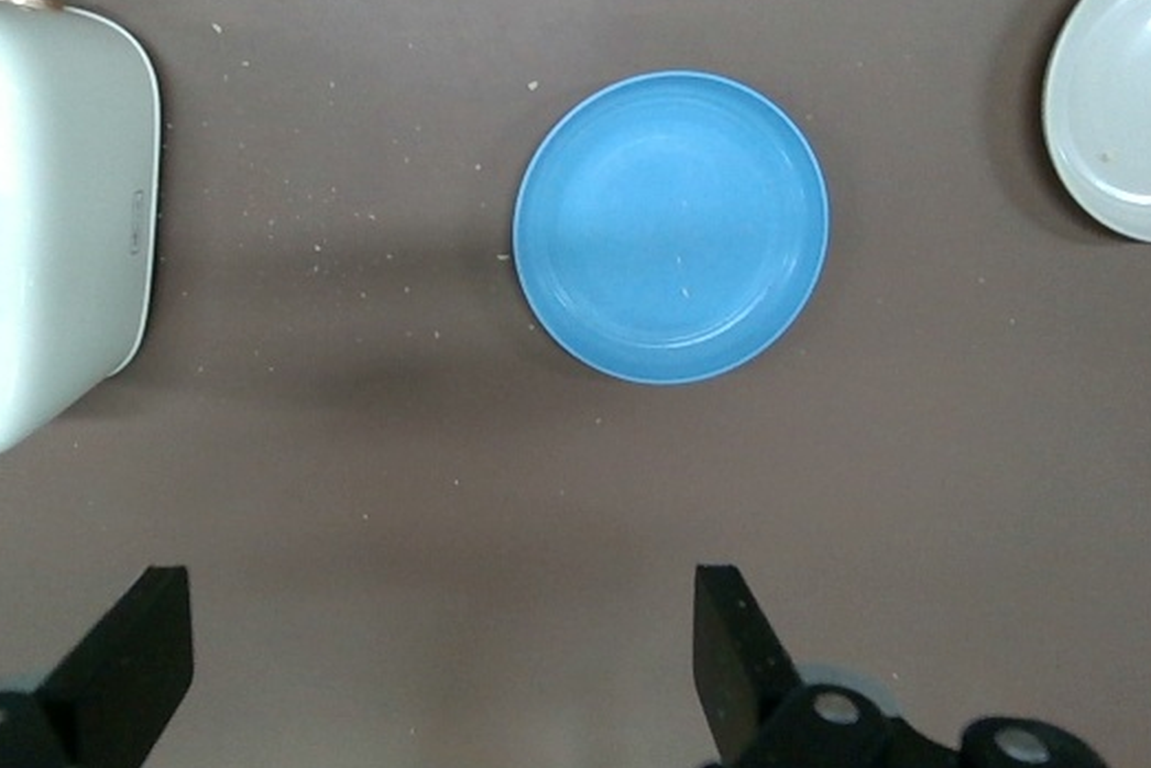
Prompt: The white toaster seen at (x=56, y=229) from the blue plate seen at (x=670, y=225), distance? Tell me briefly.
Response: Close to 35.2 cm.

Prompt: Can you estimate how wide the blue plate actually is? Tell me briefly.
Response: 19.9 cm, roughly.

